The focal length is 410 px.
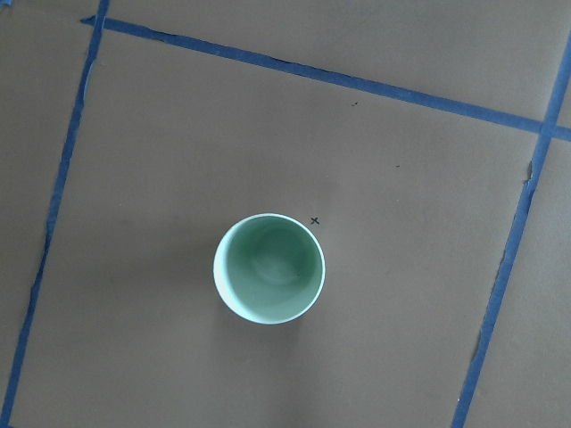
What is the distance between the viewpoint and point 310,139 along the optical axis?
0.358 meters

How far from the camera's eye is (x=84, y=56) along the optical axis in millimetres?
374

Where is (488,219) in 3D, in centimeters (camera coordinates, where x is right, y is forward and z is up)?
(17.0, 34.7, -0.6)

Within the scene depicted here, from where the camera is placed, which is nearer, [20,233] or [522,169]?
[522,169]

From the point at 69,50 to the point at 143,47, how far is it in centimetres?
7.0

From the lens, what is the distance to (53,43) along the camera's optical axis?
1.235ft

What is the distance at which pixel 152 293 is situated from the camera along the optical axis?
375 millimetres

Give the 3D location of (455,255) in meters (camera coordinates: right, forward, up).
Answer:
(0.143, 0.350, -0.036)

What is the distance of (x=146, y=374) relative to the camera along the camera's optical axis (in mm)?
378

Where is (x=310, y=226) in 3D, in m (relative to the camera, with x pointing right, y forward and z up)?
(0.020, 0.361, -0.012)

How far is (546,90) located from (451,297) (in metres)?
0.188

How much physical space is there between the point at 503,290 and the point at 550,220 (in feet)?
0.227

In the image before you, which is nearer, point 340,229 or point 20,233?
point 340,229

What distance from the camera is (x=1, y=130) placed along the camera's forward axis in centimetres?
38.4

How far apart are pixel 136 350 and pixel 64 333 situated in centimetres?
7.0

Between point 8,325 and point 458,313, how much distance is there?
1.352 ft

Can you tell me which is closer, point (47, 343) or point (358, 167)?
point (358, 167)

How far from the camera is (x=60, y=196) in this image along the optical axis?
381 mm

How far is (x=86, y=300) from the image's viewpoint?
381 mm

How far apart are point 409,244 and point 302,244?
0.301 ft

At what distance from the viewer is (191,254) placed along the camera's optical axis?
1.217ft
